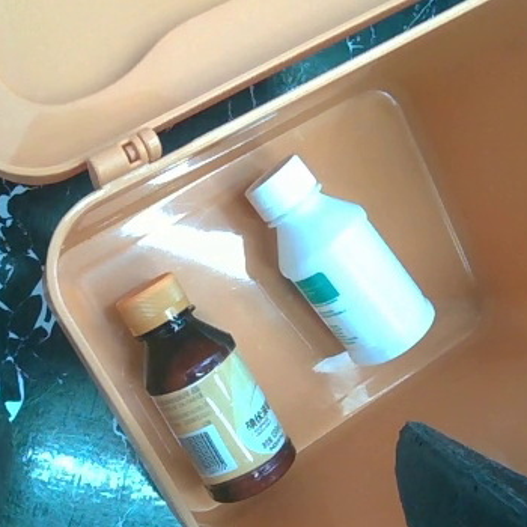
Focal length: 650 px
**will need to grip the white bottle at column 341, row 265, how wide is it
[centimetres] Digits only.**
4.1

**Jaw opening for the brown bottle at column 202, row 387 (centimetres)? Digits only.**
4.0

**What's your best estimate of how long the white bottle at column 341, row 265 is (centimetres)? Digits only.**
9.8

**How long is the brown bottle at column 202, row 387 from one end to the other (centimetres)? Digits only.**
9.9

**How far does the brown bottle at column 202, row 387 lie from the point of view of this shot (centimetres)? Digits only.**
26.7

